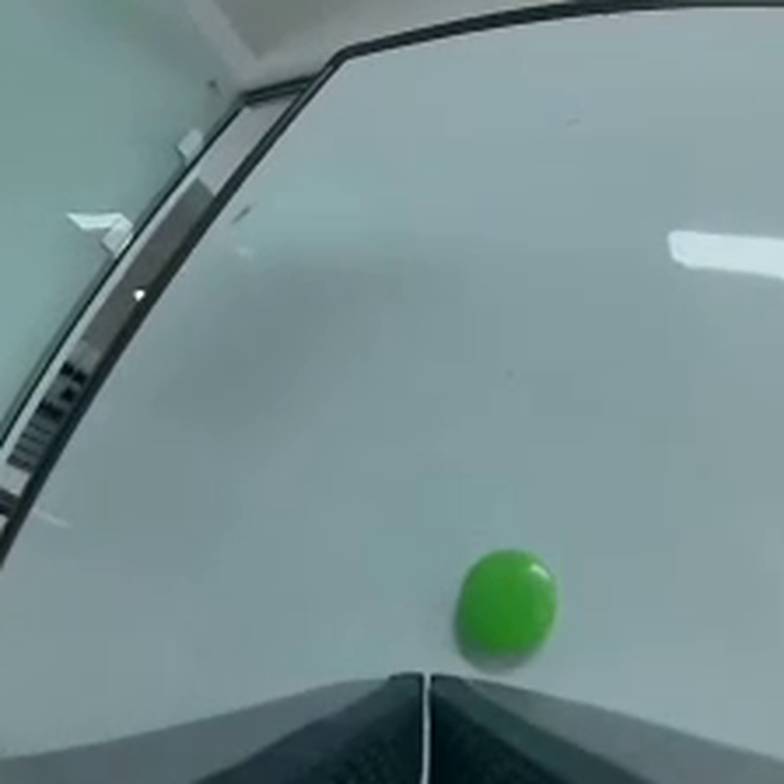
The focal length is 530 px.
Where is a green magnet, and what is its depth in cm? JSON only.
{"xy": [505, 603], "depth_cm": 15.4}
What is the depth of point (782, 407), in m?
0.150
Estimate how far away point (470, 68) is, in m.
0.321
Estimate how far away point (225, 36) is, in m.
1.300
